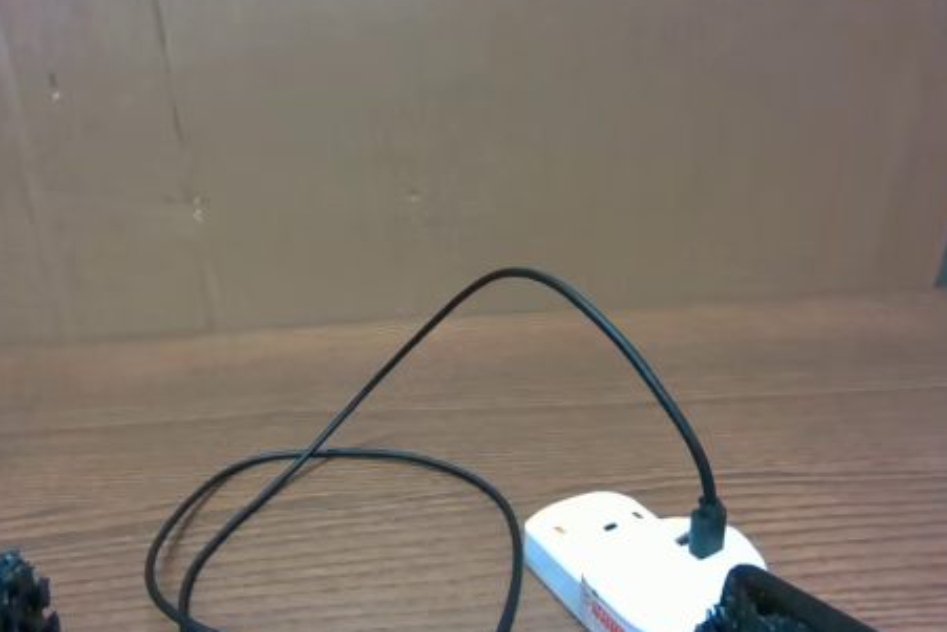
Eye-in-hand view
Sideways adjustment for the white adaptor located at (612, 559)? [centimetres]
8.5 centimetres right.
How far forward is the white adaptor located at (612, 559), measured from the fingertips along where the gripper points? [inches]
5.2 inches.
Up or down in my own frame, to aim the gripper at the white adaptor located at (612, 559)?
Down.
